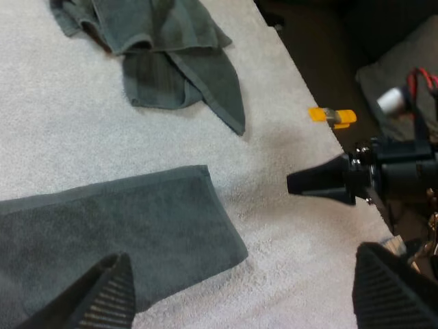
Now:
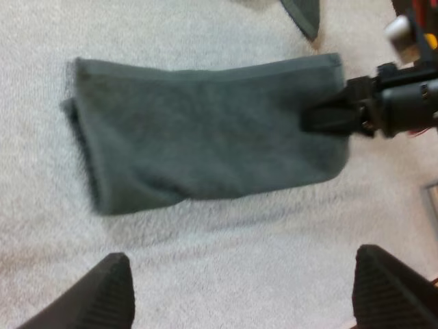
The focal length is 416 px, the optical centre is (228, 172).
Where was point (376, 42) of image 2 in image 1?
[300, 126]
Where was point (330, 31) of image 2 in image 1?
[257, 123]
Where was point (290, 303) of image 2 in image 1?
out of view
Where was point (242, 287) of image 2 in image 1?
out of view
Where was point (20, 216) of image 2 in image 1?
out of view
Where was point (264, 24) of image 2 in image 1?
[196, 127]
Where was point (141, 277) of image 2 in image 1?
out of view
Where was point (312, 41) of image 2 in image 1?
[241, 135]
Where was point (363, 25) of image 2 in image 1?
[286, 113]
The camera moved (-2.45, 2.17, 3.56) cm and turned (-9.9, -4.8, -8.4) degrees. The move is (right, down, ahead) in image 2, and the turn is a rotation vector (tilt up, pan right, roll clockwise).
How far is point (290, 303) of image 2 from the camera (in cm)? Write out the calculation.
Same point in image 1: out of view, so can't triangulate
Estimated depth ≈ 44.4 cm
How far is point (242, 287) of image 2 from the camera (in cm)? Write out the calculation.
Same point in image 1: out of view, so can't triangulate
Estimated depth ≈ 42.0 cm
